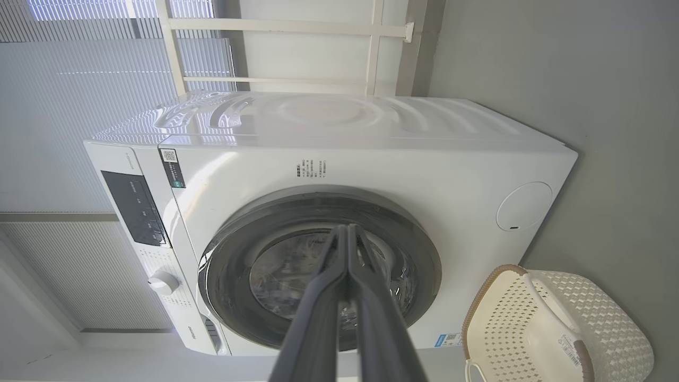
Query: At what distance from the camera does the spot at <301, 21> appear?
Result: ~37.0 inches.
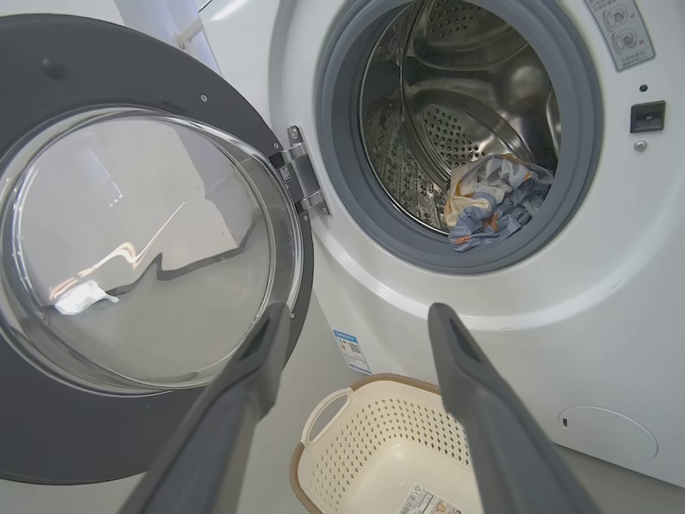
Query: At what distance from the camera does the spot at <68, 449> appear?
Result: ~11.0 inches.
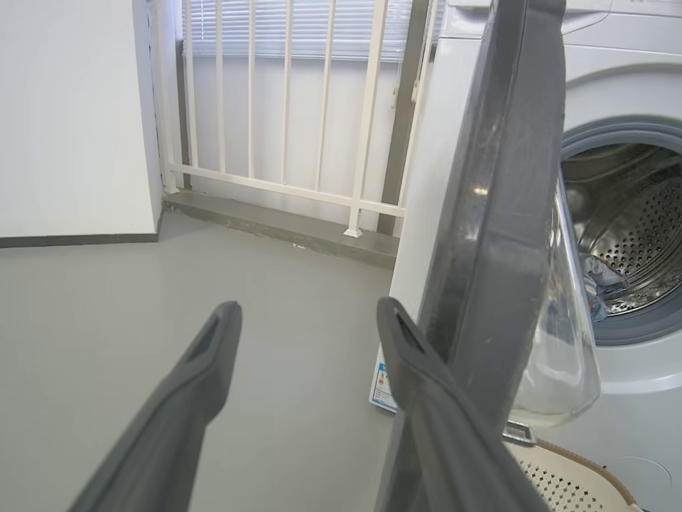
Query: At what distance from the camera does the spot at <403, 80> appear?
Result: ~47.7 inches.
